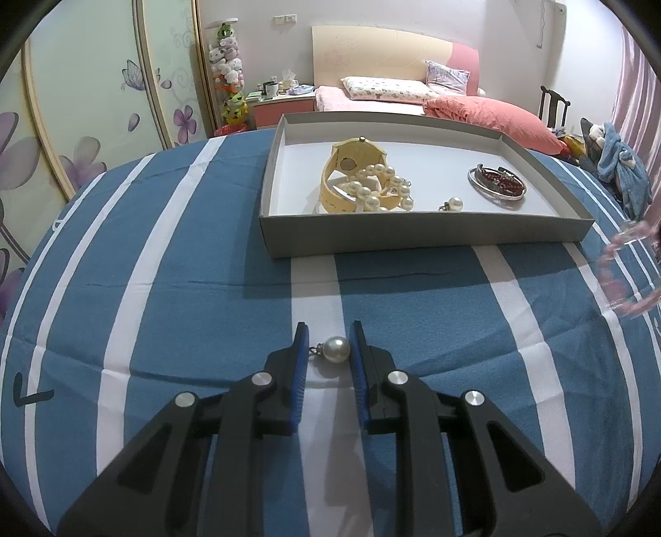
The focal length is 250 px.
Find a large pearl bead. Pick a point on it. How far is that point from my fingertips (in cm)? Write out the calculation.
Where the fingertips would meet: at (329, 335), depth: about 13.1 cm
Large pearl bead: at (336, 349), depth: about 11.4 cm
Forward = object depth - fingertip depth = 11.4 - 13.1 = -1.7 cm
Right of the fingertips: about 0.3 cm
Down from the fingertips: about 0.2 cm
Total distance = sqrt(forward^2 + right^2 + down^2) = sqrt((-1.7)^2 + 0.3^2 + 0.2^2) = 1.7 cm
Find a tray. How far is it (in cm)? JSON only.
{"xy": [434, 153], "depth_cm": 26.6}
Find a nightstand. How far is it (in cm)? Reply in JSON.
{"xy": [267, 112], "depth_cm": 152.3}
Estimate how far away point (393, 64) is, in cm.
148.9
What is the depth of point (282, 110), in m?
1.525
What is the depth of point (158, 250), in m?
0.170
